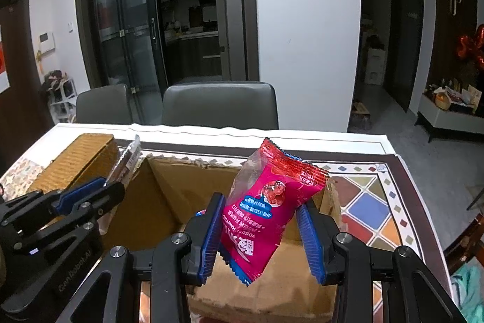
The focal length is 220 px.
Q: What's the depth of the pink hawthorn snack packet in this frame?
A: 0.097 meters
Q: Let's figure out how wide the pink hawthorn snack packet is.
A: 0.035 meters
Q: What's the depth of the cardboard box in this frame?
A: 0.282 meters
